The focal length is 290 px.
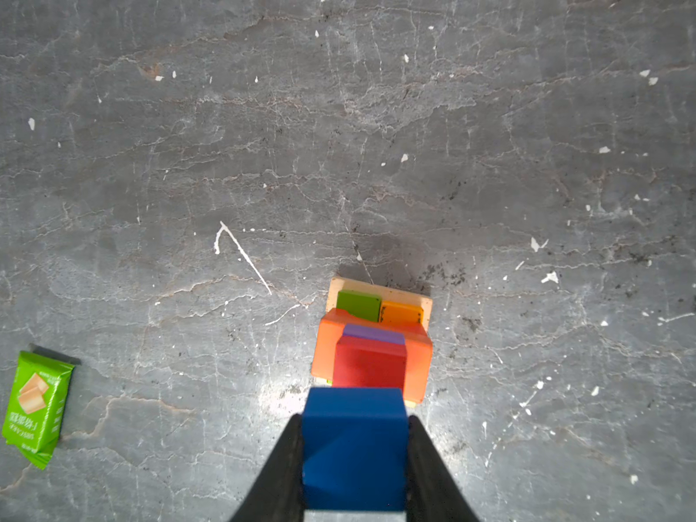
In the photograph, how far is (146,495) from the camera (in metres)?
0.258

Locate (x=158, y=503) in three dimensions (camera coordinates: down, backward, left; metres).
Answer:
(0.195, -0.256, 0.162)

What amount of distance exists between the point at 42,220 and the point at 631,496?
51.5 cm

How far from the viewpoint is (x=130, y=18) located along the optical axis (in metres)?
0.255

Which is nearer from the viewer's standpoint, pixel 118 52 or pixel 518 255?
pixel 518 255

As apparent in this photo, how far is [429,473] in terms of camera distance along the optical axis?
0.219 feet

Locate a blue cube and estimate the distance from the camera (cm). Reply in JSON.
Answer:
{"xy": [354, 451], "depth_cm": 8.1}

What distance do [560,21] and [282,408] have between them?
33.9 centimetres

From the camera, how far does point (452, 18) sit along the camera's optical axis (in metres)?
0.213

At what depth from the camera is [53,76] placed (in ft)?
0.881

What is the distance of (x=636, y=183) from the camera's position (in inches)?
7.69

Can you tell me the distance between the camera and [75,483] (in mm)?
269

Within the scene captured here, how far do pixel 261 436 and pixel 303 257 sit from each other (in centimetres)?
14.1

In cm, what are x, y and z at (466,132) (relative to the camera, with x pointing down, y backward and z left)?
(-8.8, -21.3, -8.7)

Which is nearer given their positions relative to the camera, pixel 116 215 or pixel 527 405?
pixel 527 405

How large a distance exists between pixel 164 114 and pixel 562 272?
0.333 metres

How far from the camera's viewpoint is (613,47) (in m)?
0.197

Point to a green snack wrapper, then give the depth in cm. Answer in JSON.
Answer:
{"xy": [38, 416], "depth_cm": 25.6}
